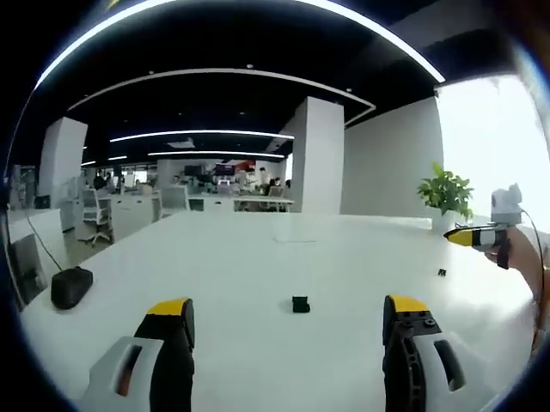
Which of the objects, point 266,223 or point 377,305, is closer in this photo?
point 377,305

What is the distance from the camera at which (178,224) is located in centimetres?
54.2

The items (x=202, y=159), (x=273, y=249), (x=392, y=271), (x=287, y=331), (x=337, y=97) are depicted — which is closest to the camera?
(x=287, y=331)

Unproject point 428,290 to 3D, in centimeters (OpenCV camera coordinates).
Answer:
(23.2, 11.9, 20.4)

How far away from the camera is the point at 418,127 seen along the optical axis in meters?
1.857

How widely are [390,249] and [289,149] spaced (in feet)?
14.957

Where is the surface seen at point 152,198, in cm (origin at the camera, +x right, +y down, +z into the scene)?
(-174.2, -23.2, 196.9)

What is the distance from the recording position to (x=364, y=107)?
2.666 meters

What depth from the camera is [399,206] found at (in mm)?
2343

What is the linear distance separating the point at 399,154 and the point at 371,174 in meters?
0.681

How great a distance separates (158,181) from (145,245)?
17.221ft

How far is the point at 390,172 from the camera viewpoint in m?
2.480

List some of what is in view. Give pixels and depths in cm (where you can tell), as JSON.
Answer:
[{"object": "potted plant", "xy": [448, 192]}, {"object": "white table", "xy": [259, 257], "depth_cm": 34.3}]

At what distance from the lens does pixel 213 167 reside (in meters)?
4.391

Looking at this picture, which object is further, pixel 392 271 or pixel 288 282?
pixel 392 271

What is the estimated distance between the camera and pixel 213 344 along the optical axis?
0.405 ft

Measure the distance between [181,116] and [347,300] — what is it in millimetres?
4761

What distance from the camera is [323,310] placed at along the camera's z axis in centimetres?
19.0
